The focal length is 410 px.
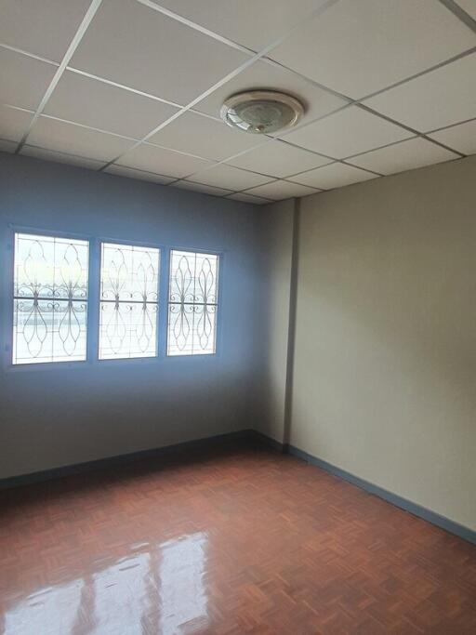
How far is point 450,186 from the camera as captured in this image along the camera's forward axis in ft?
10.1

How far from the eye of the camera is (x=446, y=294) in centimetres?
309

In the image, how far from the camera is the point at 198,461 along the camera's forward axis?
4.20 m

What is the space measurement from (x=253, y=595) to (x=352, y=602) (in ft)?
1.81

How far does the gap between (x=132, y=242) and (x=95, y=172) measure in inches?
27.5

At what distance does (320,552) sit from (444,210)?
2.61 m

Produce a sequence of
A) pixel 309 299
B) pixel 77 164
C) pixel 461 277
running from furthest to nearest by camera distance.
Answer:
pixel 309 299 > pixel 77 164 > pixel 461 277

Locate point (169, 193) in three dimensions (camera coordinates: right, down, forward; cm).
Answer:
(-70, -127, 420)

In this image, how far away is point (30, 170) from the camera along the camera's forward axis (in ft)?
11.3

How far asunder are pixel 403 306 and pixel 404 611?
6.88ft

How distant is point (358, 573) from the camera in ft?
8.32

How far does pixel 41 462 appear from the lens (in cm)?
360

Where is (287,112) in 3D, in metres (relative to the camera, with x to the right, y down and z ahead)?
(0.27, -1.13, 2.26)

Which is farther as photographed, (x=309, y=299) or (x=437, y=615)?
(x=309, y=299)

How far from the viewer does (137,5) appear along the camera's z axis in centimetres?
154

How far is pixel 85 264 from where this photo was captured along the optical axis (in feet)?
12.4

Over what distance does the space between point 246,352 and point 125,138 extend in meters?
2.75

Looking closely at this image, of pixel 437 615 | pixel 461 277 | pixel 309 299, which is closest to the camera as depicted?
pixel 437 615

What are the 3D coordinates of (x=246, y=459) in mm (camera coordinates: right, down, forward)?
(93, 1492, 4309)

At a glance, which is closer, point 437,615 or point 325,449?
point 437,615

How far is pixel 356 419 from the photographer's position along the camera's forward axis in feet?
12.4

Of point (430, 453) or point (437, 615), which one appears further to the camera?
point (430, 453)

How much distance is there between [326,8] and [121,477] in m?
3.70
